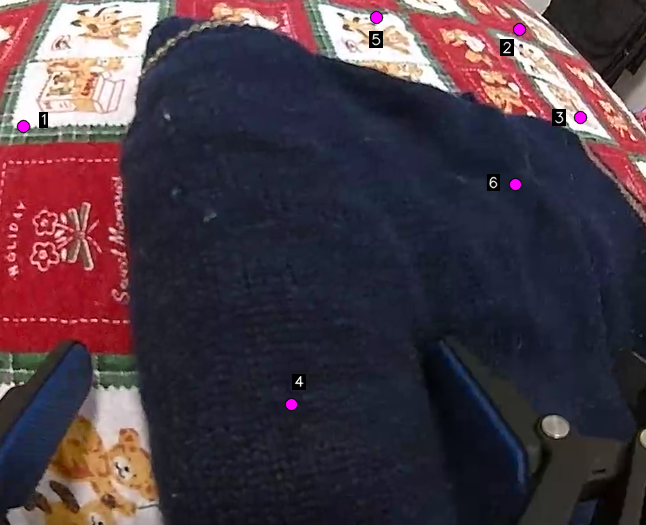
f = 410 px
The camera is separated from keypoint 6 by 0.17 metres.
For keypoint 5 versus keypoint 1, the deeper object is keypoint 5.
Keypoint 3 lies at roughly 0.27 metres from the camera.
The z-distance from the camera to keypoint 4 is 0.08 metres.
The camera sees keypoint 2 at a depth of 0.33 metres.
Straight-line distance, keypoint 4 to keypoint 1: 0.16 metres.
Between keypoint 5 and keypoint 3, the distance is 0.19 metres.
